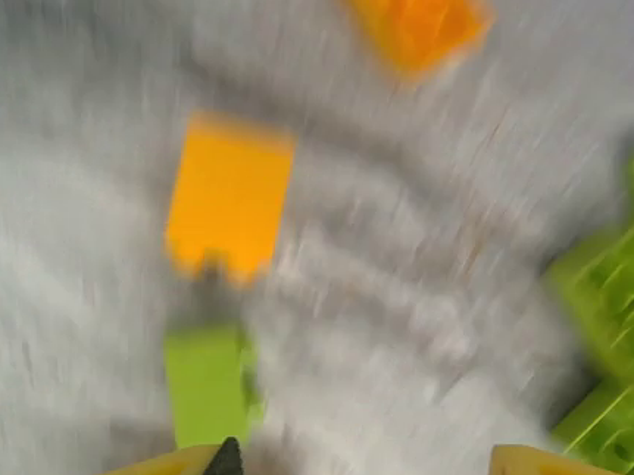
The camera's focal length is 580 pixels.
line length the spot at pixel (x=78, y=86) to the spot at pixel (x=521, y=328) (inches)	6.7
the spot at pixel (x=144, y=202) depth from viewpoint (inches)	7.1
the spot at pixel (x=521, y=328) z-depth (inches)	8.2
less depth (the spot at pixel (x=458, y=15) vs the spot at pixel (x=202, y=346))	spot at pixel (x=202, y=346)
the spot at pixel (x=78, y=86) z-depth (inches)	7.0
